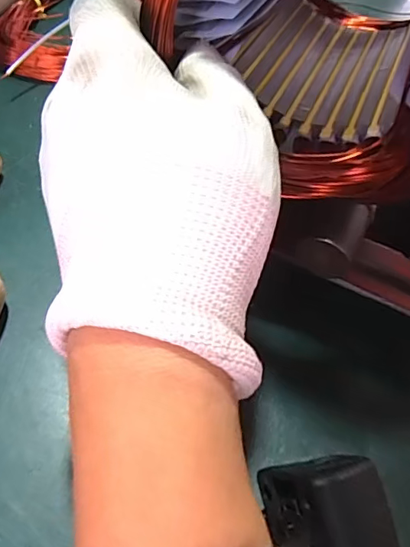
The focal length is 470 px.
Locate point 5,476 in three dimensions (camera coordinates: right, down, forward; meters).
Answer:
(-0.077, 0.075, 0.187)

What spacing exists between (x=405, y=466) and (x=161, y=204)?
15.2 centimetres

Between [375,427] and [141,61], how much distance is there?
17.5 centimetres

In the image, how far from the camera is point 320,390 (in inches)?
8.81

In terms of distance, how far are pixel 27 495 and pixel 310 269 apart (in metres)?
0.144

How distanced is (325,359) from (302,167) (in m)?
0.100

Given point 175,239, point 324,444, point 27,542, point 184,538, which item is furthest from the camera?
point 324,444

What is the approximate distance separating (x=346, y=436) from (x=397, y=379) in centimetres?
3.8

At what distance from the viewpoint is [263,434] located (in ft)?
0.678

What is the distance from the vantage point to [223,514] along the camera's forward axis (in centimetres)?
11.1

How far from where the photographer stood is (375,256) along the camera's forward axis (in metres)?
0.229

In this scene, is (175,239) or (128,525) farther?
(175,239)

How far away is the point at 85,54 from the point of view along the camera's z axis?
5.30 inches

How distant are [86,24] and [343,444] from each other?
0.188 metres

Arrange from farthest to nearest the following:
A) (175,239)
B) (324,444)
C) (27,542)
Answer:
(324,444), (27,542), (175,239)

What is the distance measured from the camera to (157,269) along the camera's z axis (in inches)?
4.82

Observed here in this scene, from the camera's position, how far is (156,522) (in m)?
0.104

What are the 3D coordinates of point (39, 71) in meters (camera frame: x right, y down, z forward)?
(-0.123, -0.151, 0.314)

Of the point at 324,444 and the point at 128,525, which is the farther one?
the point at 324,444

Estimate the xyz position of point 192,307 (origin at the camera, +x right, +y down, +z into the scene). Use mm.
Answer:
(-4, 7, 121)

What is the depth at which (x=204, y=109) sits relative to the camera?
13.1cm

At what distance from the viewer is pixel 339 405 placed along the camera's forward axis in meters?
0.222
